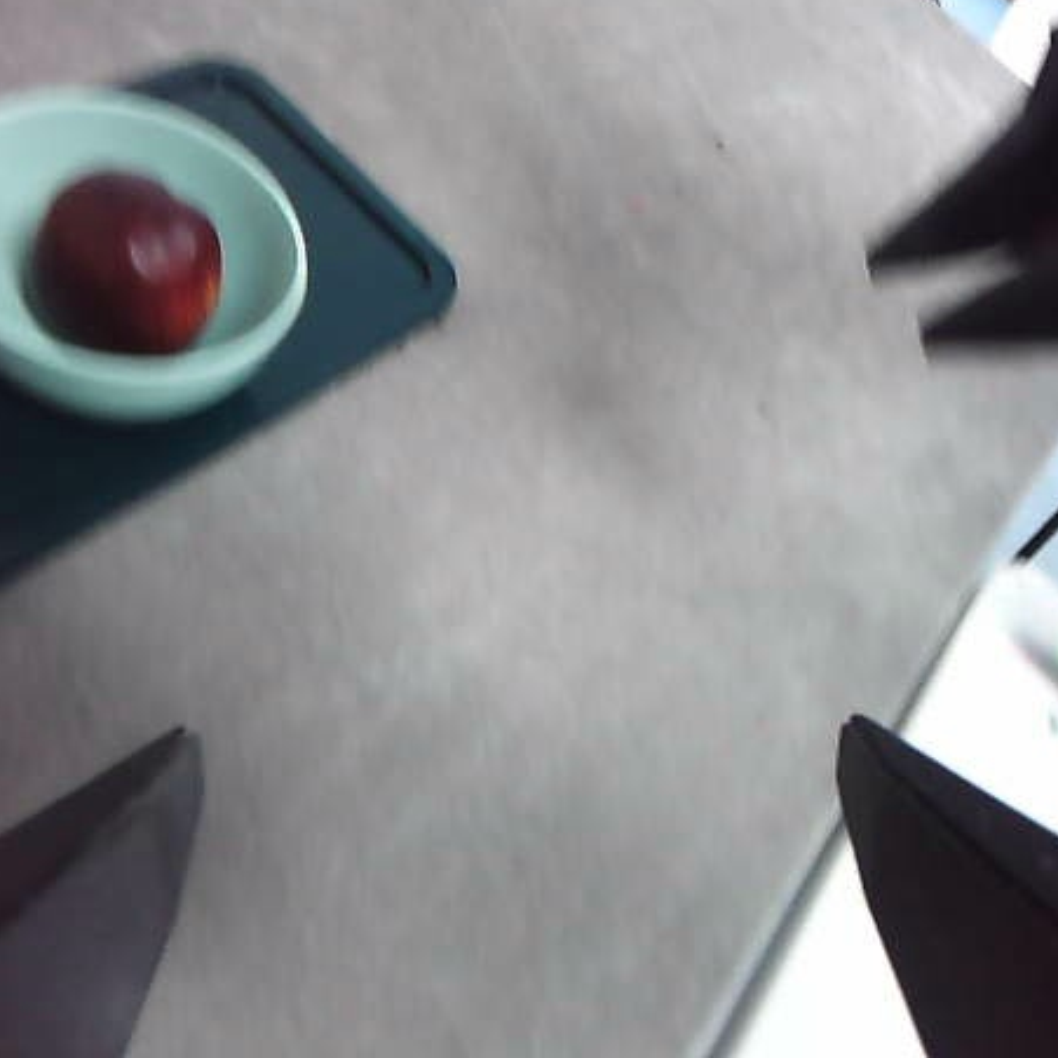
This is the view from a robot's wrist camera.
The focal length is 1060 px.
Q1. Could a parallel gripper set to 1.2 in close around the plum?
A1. no

